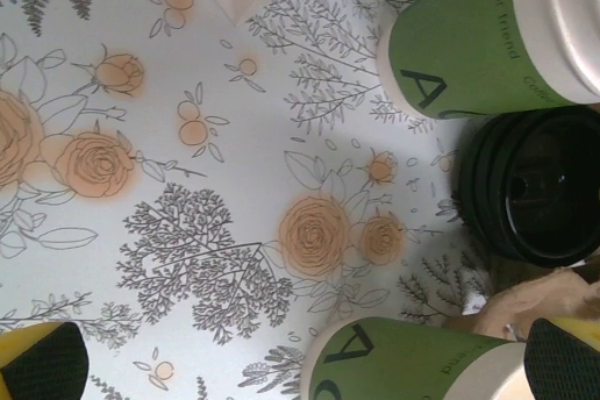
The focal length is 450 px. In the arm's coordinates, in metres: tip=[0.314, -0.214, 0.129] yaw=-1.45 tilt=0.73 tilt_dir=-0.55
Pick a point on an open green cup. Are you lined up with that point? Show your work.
Open green cup: pixel (420, 395)
Spot straight below the gripper: (172, 280)
Gap right in the image ~ 0.059 m
Gap up in the image ~ -0.032 m
Image right, in the arm's axes = (cos(yaw), sin(yaw)) = (cos(-1.45), sin(-1.45)) = (0.121, -0.993)
Image up, in the arm's axes = (-sin(yaw), cos(yaw)) = (0.993, 0.121)
Move = gap right * image right + gap up * image up = 0.059 * (0.121, -0.993) + (-0.032) * (0.993, 0.121) = (-0.025, -0.062) m
Target = tip + move = (0.314, -0.214) + (-0.025, -0.062) = (0.289, -0.276) m
Length of the move = sqrt((-0.025)**2 + (-0.062)**2) = 0.067 m
Lined up (within 0.02 m)? 0.067 >= 0.02, so no
